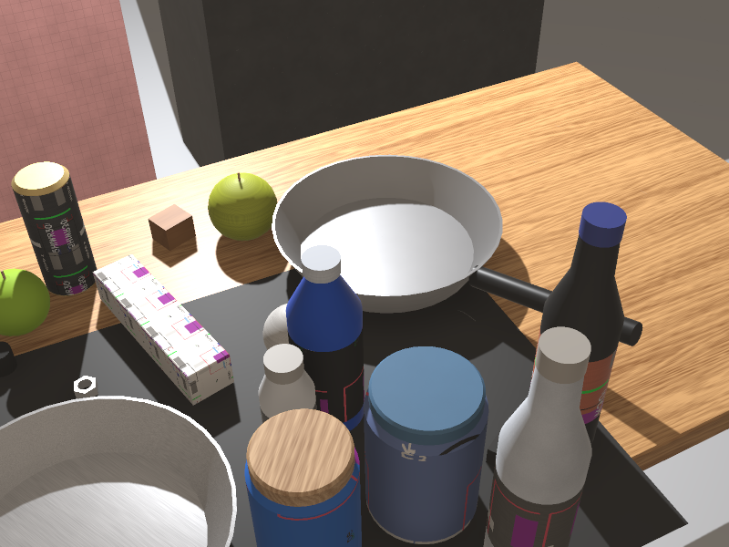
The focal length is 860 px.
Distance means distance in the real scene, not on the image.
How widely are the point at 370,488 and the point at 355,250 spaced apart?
0.330m

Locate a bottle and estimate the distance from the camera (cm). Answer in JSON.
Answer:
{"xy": [543, 450], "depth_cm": 53.0}

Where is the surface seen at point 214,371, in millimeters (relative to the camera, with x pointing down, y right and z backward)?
(87, -133, -763)

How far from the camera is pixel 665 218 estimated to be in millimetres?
965

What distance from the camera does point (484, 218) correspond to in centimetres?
92.3

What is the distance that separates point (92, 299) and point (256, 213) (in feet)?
0.618

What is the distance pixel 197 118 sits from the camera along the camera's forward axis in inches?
78.55

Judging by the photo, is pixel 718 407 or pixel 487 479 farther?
pixel 718 407

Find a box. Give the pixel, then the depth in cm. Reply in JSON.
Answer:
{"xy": [164, 329], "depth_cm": 78.9}

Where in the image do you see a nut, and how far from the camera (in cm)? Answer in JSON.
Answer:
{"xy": [84, 384], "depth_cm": 78.4}

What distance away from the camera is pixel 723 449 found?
4.833 feet

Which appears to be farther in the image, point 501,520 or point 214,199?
point 214,199

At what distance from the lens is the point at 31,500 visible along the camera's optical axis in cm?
69.2

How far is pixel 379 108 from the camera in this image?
6.528 feet

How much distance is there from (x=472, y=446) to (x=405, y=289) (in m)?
0.300

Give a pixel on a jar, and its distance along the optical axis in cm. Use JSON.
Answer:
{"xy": [303, 481], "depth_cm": 55.3}

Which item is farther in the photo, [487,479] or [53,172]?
[53,172]

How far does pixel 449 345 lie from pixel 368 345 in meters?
0.077

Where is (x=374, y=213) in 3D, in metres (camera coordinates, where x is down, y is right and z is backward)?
(-0.067, 0.012, -0.972)

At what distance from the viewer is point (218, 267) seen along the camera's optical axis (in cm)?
91.2

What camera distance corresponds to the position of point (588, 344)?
1.639ft
